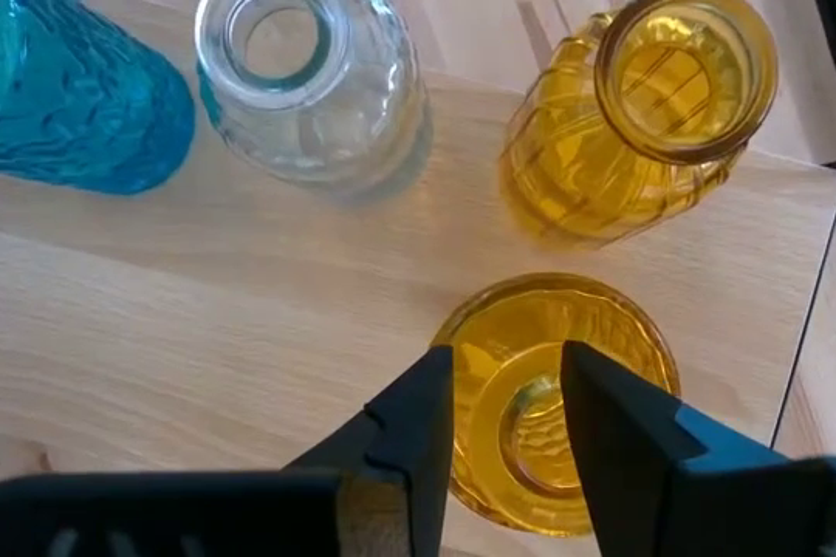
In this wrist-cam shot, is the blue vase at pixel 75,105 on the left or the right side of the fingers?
left
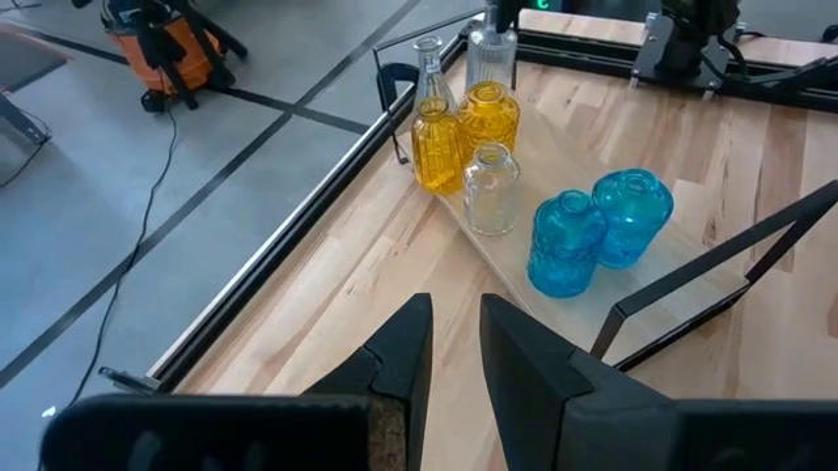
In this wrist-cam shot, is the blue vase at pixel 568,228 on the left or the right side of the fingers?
right
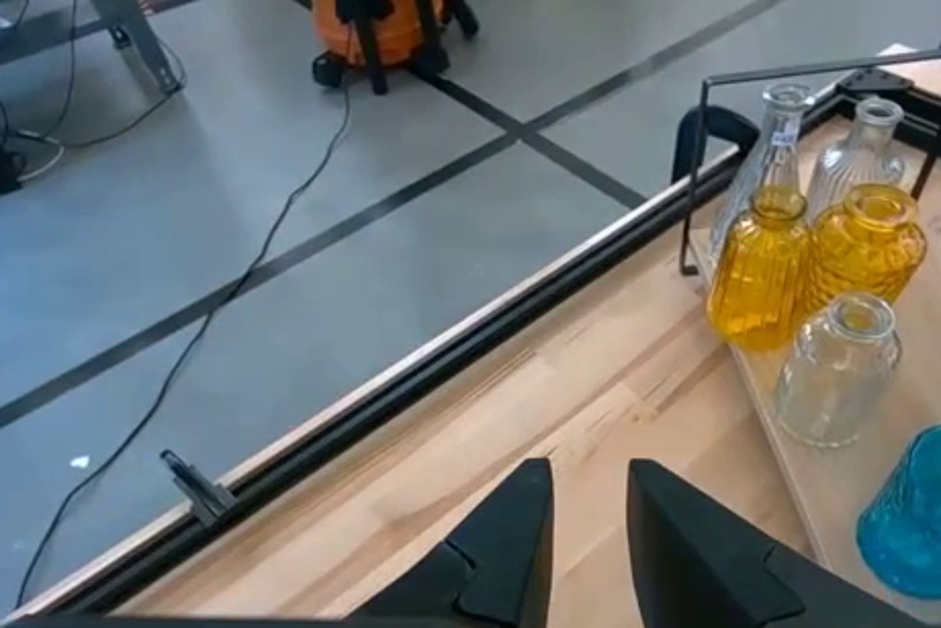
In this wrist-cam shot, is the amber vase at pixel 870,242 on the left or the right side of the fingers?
right
